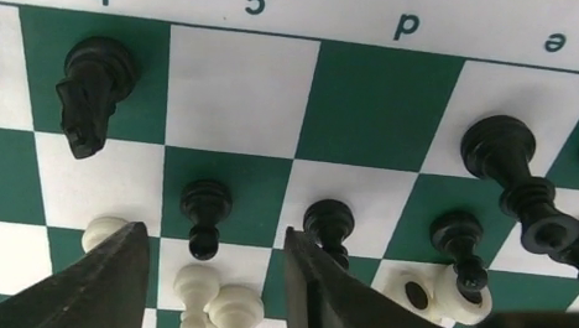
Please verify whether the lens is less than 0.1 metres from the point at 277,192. No
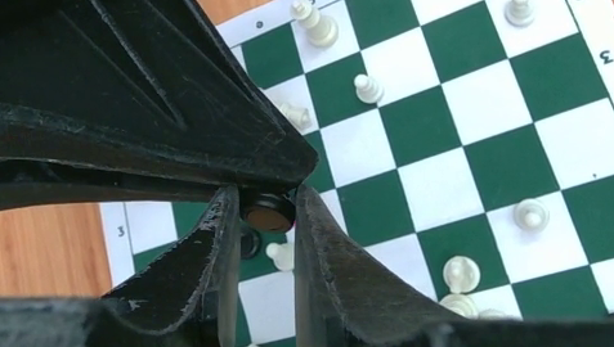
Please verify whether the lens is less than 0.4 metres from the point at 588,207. Yes
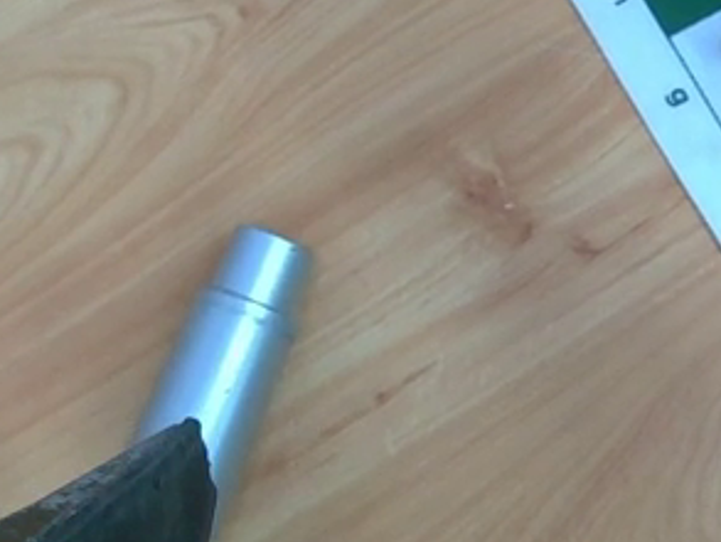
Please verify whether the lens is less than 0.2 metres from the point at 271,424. No
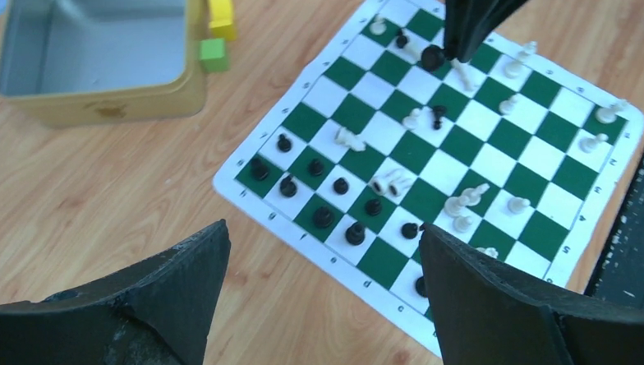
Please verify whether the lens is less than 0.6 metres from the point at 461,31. Yes
